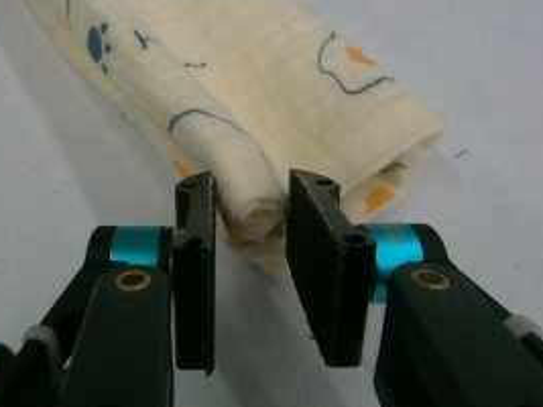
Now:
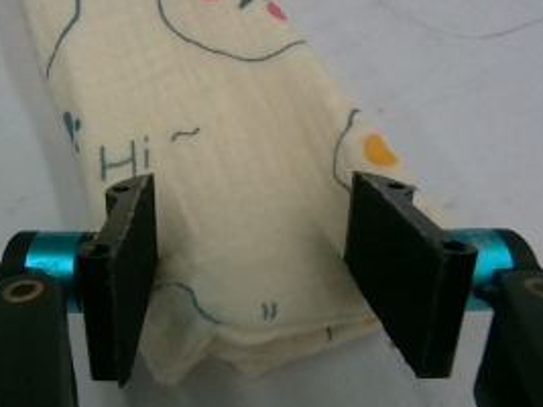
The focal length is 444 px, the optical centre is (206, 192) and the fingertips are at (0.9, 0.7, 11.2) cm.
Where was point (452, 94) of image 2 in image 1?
[421, 25]
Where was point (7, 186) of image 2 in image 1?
[51, 173]
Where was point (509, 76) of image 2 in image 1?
[469, 0]
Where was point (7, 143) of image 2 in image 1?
[43, 140]
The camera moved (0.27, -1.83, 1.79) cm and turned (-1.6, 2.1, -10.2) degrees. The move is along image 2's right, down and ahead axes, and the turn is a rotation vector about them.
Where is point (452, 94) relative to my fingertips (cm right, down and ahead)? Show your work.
Match in image 1: (421, 25)
Lens distortion: small
With the camera's turn undone = (421, 25) rotated by (1.6, -2.1, 10.2) degrees = (430, 53)
Disparity in y = 53 - 94 = -41 px
Pixels from centre = 53 - 192 = -139 px
Depth = (focal length · move down - pixels from centre · move ahead) / disparity = (444 · (-1.83) - (-139) · 1.79) / (-41) = (-812.52 - (-248.81)) / (-41) = -563.71 / (-41) = 13.7 cm
Right of the camera = (x - centre x) · depth / focal length = (452 - 206) · 13.7 / 444 = 7.6 cm
Down from the camera = (y - centre y) · depth / focal length = (94 - 192) · 13.7 / 444 = -3.0 cm
From the fingertips = (right, down, depth) - fingertips = (7.6, -3.0, 13.7) - (0.9, 0.7, 11.2) = (6.7, -3.7, 2.5) cm
Between the fingers? no
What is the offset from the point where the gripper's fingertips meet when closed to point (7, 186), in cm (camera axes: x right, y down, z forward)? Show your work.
Match in image 1: (51, 173)
Lens distortion: small
With the camera's turn undone = (51, 173) rotated by (1.6, -2.1, 10.2) degrees = (39, 131)
Disparity in y = 131 - 186 = -55 px
Pixels from centre = 131 - 192 = -61 px
Depth = (focal length · move down - pixels from centre · move ahead) / disparity = (444 · (-1.83) - (-61) · 1.79) / (-55) = (-812.52 - (-109.19)) / (-55) = -703.33 / (-55) = 12.8 cm
Right of the camera = (x - centre x) · depth / focal length = (7 - 206) · 12.8 / 444 = -5.7 cm
Down from the camera = (y - centre y) · depth / focal length = (186 - 192) · 12.8 / 444 = -0.2 cm
From the fingertips = (right, down, depth) - fingertips = (-5.7, -0.2, 12.8) - (0.9, 0.7, 11.2) = (-6.6, -0.9, 1.6) cm
Between the fingers? no
